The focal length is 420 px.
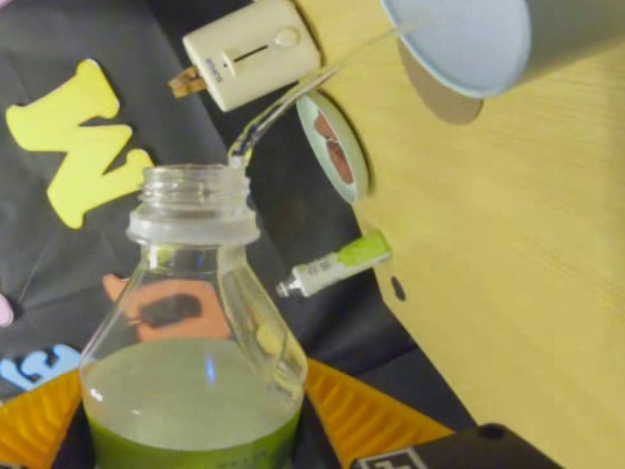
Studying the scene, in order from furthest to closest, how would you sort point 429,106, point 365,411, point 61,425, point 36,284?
point 36,284, point 429,106, point 365,411, point 61,425

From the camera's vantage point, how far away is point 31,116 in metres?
0.700

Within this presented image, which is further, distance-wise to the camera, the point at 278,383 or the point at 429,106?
the point at 429,106

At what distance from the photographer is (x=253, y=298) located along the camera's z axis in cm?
10.7

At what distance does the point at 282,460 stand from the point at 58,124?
2.859ft

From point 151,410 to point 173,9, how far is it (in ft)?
2.626

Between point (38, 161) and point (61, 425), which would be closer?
point (61, 425)

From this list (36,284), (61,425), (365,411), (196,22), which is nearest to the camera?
(61,425)

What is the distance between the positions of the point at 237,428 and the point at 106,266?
92.7 cm

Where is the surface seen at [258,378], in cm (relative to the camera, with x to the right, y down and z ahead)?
(-1.1, 4.2, 9.9)

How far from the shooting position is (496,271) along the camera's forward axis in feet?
1.318

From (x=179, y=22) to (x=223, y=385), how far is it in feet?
2.571

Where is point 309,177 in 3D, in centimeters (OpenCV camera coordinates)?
(-0.4, -13.2, 84.4)

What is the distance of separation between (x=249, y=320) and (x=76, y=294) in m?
1.013

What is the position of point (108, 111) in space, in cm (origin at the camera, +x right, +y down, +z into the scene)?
(-40.0, -28.2, 72.4)

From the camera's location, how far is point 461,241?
1.472ft

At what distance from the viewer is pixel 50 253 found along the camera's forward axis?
86.2cm

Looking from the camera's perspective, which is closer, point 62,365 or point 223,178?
point 223,178

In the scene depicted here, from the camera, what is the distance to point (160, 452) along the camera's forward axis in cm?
8.6

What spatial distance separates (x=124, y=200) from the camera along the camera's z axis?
32.38 inches

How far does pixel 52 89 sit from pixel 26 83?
0.069 meters

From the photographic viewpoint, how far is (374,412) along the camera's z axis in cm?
11.0

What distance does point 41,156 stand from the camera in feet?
2.449
